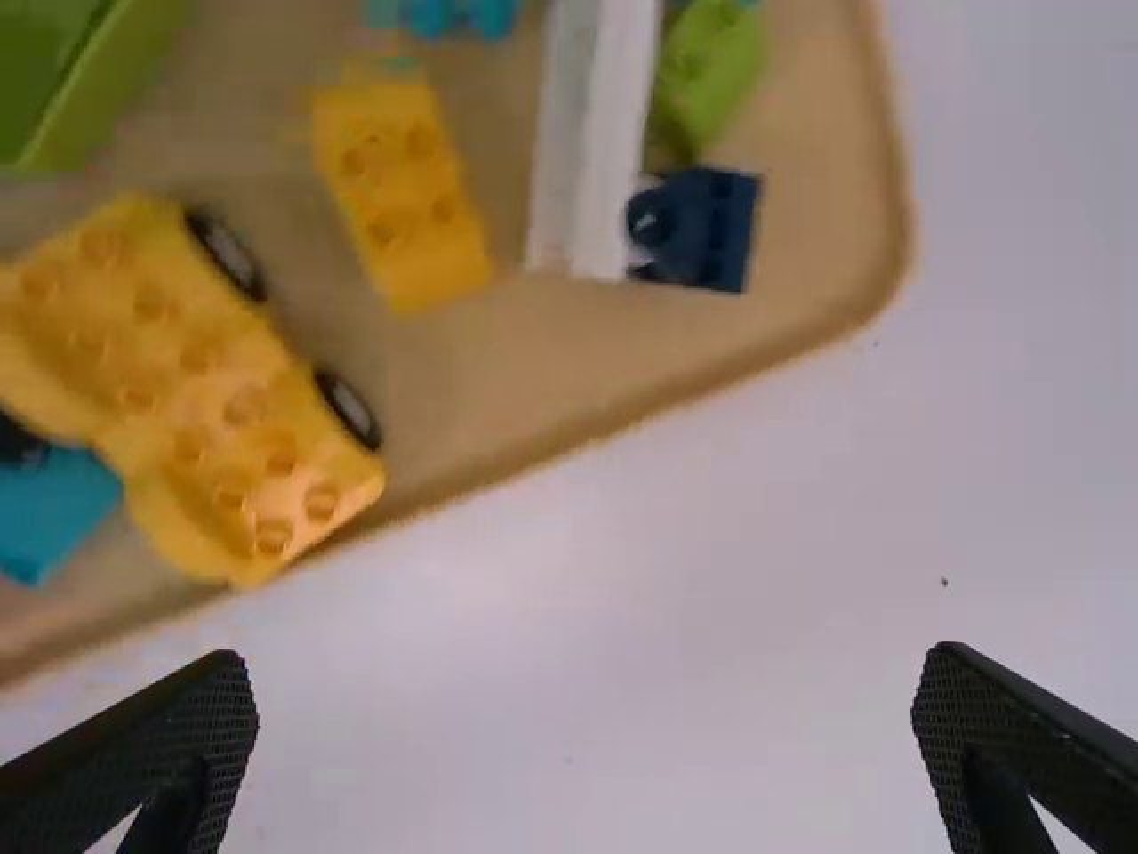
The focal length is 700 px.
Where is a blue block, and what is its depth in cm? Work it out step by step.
Location: (694, 223)
Edge pixels: (680, 284), (698, 168)
Span in the image = sqrt((698 - 680)**2 + (284 - 168)**2) = 117 px
Physical span ~ 3.1 cm
Depth = focal length * physical span / span in the image = 700 * 3.1 / 117 = 18.5 cm
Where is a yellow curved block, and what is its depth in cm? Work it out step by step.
Location: (136, 356)
Edge pixels: (43, 245), (296, 555)
Span in the image = sqrt((296 - 43)**2 + (555 - 245)**2) = 400 px
Physical span ~ 9.6 cm
Depth = focal length * physical span / span in the image = 700 * 9.6 / 400 = 16.8 cm
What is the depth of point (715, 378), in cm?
23.1
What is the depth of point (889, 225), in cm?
23.0
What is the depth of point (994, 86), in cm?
23.3
